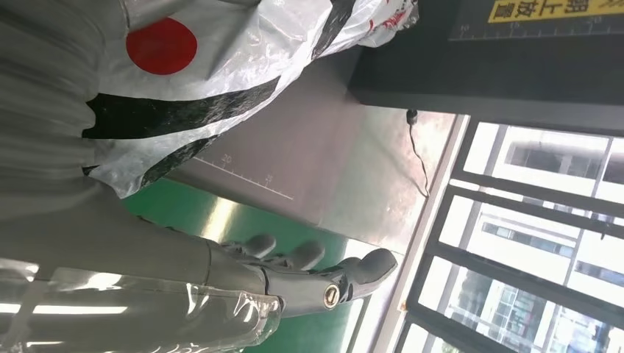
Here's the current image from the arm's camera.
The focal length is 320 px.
The z-distance from the camera to the spot at pixel 400,43 is 30.2cm.
The estimated depth of the spot at pixel 302,83 from the camera is 27.4cm.
Looking through the camera, the spot at pixel 363,245 is about 51.9cm away.
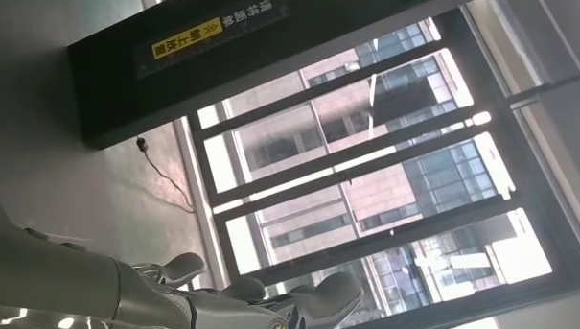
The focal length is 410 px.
The z-distance from the camera to the spot at pixel 323,41 is 44.2cm.
The estimated depth of the spot at pixel 509,308 from the camera is 214.7cm.
Looking through the camera, the spot at pixel 357,10 is about 43.5cm away.
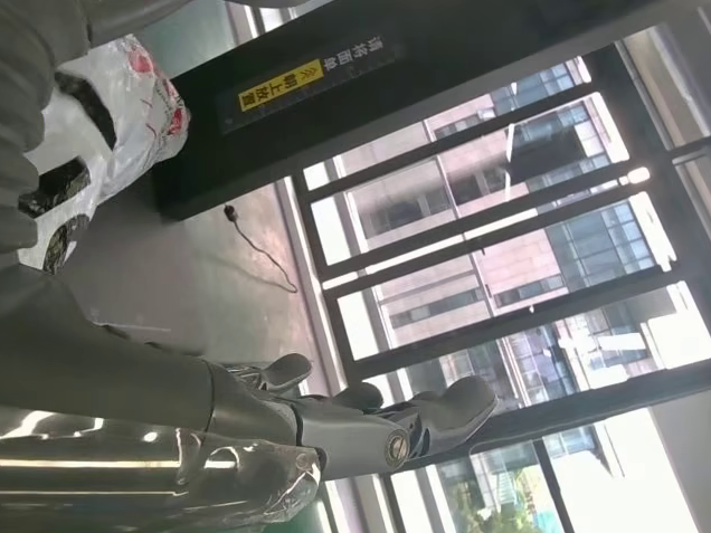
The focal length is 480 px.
The z-distance from the camera to the spot at pixel 274,122 is 47.2cm.
The estimated depth of the spot at pixel 403,36 from the camera is 43.5cm.
Looking through the camera, the spot at pixel 453,83 is about 41.1cm away.
